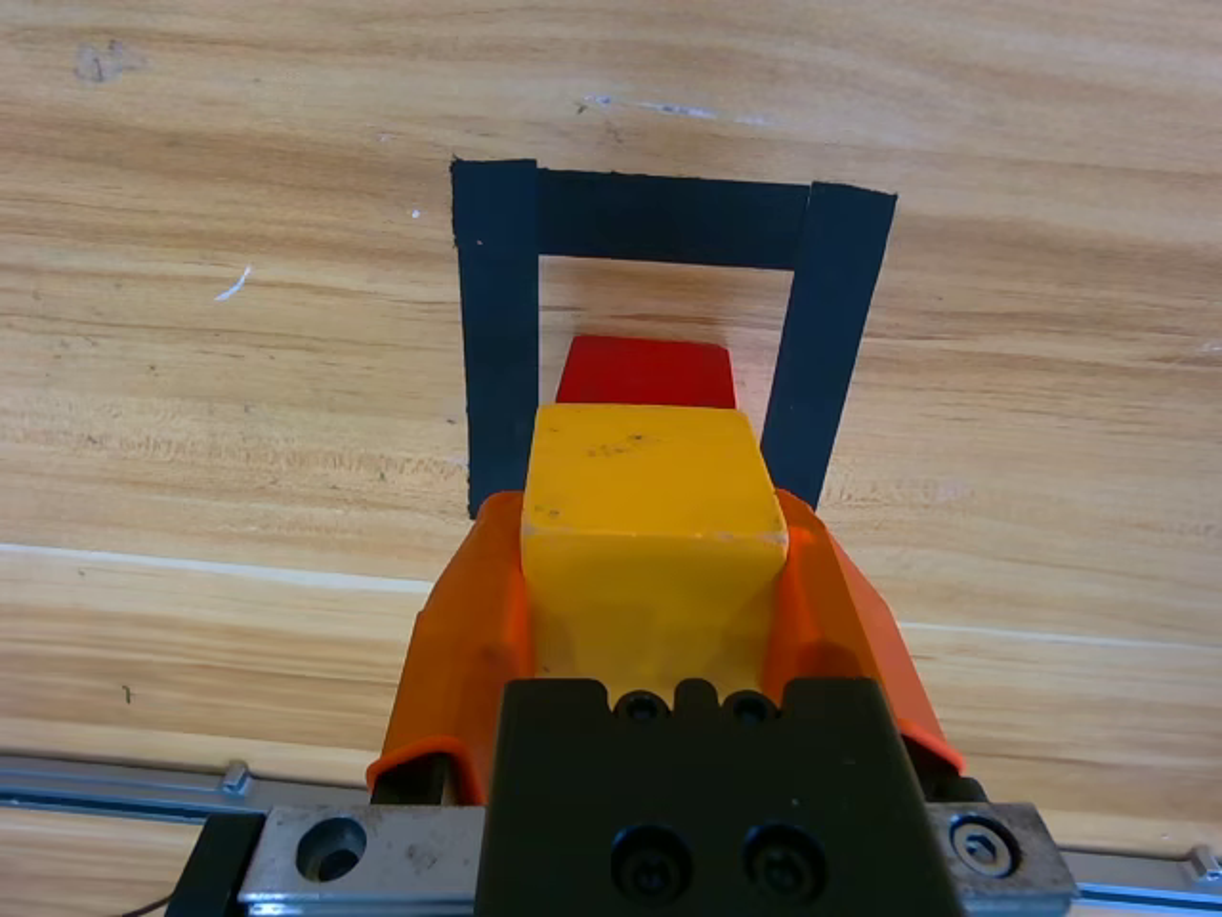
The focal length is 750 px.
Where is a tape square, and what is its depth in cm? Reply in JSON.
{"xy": [499, 344], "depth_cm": 19.6}
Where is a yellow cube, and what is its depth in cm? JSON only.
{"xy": [650, 518], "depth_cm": 11.5}
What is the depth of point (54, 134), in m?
0.17
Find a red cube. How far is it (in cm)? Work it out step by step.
Position in the image: (648, 373)
Opposite edges: (563, 368), (731, 374)
Size in the image = √((731 − 563)² + (374 − 368)²) = 168 px
Actual size ≈ 4.1 cm
Distance from the camera = focal length × actual size ÷ size in the image = 750 × 4.1 ÷ 168 = 18.3 cm
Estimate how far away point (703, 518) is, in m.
0.12
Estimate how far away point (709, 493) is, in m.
0.12
